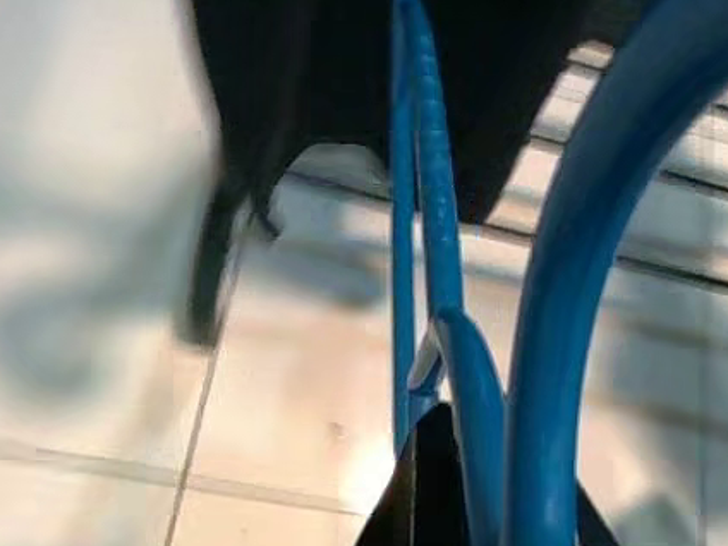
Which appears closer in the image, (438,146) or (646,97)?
(646,97)

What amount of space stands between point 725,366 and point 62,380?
73.7cm

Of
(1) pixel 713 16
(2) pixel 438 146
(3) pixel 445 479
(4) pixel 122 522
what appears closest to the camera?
(1) pixel 713 16

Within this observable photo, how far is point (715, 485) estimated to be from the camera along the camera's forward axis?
2.407 ft

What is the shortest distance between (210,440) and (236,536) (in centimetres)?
9.8

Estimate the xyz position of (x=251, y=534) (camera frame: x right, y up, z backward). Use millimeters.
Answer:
(-106, -248, -653)

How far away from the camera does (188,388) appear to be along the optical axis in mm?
719

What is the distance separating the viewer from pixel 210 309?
748mm

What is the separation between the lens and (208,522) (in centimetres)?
65.5

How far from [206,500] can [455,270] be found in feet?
1.987

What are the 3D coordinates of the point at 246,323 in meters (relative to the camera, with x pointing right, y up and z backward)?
(-0.122, -0.054, -0.742)

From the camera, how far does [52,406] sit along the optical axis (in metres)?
0.692

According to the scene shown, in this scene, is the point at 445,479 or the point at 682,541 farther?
the point at 682,541

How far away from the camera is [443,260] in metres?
0.127

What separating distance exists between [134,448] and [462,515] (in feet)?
2.202

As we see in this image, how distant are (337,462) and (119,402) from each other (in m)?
0.223

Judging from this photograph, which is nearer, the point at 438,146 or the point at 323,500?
the point at 438,146

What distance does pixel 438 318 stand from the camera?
0.101 m

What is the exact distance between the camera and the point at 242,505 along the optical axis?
2.176 ft

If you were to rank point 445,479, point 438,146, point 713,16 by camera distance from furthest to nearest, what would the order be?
point 438,146
point 445,479
point 713,16

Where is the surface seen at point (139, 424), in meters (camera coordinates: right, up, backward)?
(-0.219, -0.150, -0.697)

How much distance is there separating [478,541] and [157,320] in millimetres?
717

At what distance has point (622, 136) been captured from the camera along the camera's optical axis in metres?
0.060
